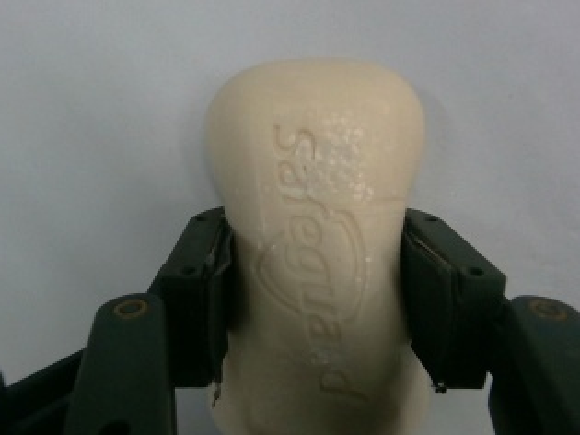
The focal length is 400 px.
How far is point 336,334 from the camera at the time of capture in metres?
0.078

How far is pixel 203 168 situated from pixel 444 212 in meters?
0.070

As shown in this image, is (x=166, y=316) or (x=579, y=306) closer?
(x=166, y=316)

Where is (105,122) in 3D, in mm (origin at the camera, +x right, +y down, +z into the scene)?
(-54, -28, 115)

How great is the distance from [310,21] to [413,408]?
10.3cm

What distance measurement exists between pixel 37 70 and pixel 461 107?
0.405 feet

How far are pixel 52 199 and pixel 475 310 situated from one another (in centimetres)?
11.3

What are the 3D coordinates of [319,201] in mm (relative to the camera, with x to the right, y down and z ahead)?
(6, -3, 77)

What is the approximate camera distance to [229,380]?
0.086 metres

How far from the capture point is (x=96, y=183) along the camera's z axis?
0.378ft

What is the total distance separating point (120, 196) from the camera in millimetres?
115

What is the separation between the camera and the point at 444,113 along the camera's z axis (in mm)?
115

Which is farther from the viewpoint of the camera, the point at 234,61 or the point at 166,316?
the point at 234,61

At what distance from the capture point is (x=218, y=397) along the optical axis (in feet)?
0.290

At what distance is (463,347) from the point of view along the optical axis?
0.072 meters

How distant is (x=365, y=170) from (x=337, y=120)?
1.1cm

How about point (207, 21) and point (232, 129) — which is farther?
point (207, 21)

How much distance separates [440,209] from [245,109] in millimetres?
66

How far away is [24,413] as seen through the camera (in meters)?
0.059

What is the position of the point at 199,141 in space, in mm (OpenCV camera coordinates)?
(-26, -22, 115)

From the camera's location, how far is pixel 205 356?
0.072 meters
